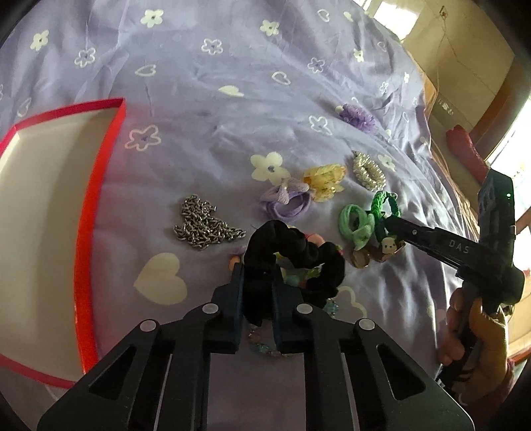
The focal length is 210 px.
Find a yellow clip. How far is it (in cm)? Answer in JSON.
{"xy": [325, 181], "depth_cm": 18.9}
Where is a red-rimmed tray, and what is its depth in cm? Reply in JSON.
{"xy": [97, 185], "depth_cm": 13.2}
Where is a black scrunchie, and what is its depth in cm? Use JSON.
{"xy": [295, 255], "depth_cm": 12.4}
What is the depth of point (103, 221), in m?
0.132
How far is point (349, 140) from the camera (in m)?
0.294
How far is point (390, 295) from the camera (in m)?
0.160
